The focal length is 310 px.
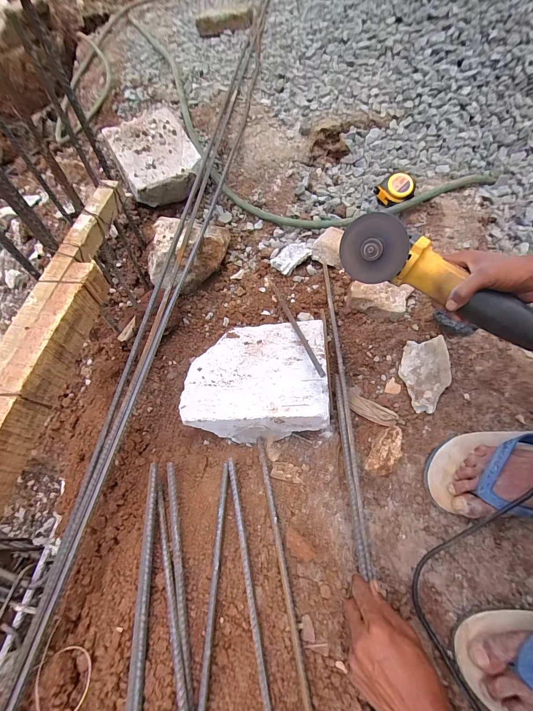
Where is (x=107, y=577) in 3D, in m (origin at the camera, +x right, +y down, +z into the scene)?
(-0.223, 0.312, 0.440)

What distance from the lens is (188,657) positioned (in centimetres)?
37.5

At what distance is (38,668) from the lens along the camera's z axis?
0.376 metres

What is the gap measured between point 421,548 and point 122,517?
461mm

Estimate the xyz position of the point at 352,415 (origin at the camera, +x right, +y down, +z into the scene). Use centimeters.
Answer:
(15.6, 10.9, 56.9)

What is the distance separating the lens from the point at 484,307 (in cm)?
40.9

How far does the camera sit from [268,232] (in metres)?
0.789

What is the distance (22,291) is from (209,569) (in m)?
0.858

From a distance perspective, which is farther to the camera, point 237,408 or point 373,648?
point 237,408

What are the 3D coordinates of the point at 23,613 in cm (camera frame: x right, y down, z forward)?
(-48.2, 51.1, 62.1)

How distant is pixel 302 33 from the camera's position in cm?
106.1

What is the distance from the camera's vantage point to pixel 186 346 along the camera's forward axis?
69.2 cm

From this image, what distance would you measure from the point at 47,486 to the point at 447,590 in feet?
3.693

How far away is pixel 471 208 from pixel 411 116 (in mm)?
306

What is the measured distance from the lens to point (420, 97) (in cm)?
83.3

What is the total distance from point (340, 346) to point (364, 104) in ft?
2.320

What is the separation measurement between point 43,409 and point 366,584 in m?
0.475

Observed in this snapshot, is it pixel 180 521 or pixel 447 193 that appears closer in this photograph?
pixel 180 521

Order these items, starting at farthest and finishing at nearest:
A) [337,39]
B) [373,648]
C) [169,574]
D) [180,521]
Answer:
[337,39], [180,521], [169,574], [373,648]

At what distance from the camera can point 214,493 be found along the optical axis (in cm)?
47.9

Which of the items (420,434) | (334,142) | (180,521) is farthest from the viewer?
(334,142)

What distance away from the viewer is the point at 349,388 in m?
0.599
